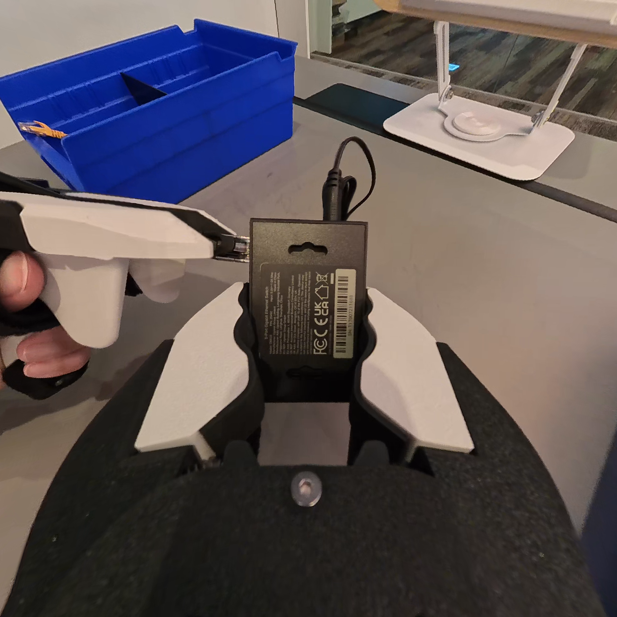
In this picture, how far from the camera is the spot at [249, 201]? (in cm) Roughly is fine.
32 cm

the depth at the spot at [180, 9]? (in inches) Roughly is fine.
82 in

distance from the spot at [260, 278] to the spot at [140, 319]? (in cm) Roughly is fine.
18 cm

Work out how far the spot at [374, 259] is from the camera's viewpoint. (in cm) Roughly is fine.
26 cm

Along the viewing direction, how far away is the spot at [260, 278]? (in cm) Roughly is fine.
11 cm

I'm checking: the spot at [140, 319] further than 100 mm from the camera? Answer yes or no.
yes

